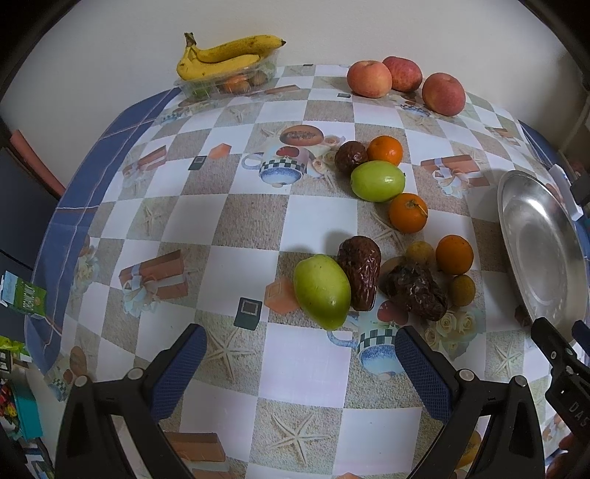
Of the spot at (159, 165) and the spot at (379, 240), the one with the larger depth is the spot at (159, 165).
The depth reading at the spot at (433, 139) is 22.7 cm.
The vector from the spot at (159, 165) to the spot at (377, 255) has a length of 30.2 cm.
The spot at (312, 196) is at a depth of 21.3 cm.
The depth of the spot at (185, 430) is 13.7 cm.
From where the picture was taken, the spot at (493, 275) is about 16.5 cm away.
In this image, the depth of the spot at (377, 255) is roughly 15.9 cm.
